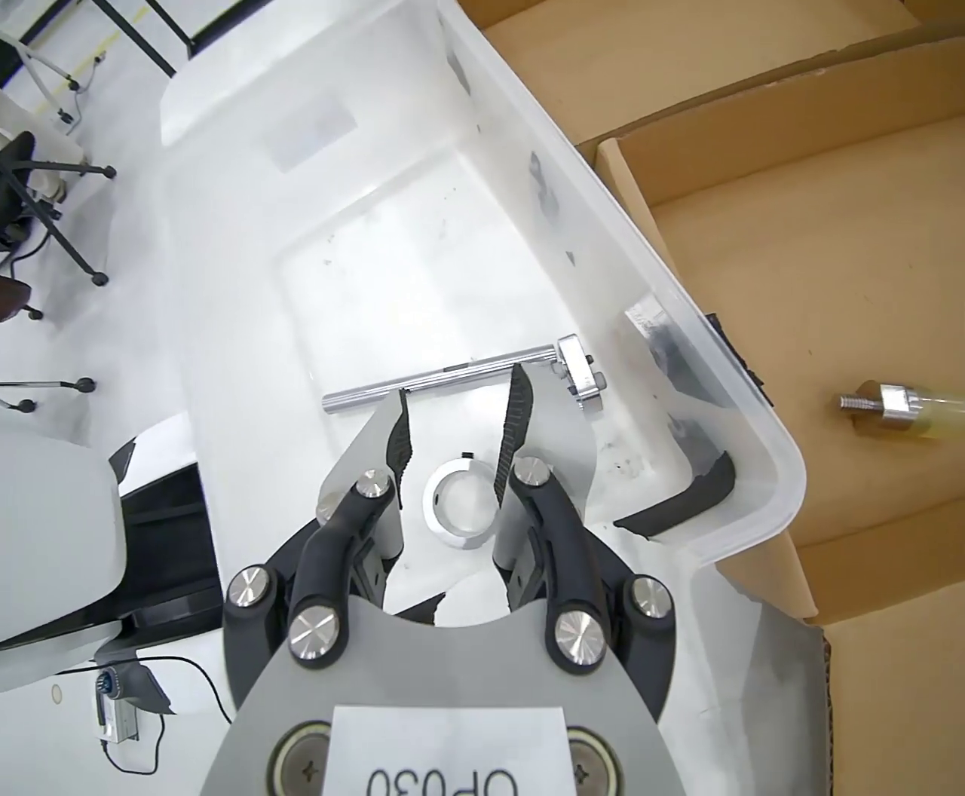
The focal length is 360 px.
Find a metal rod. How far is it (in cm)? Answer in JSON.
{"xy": [470, 371], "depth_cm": 23.4}
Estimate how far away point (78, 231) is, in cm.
162.2
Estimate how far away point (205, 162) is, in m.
0.357
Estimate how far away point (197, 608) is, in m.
0.654
